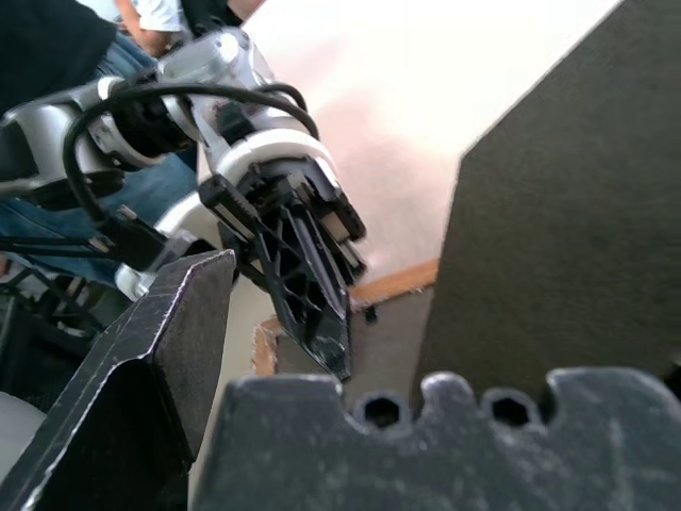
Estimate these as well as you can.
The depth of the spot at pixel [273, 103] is 21.7 centimeters.
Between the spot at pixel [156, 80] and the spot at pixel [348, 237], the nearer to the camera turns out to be the spot at pixel [348, 237].
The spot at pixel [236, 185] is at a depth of 19.3 centimeters.
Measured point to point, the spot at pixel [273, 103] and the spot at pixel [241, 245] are 7.8 centimeters apart.
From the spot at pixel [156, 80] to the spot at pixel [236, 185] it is 12.0 centimeters.
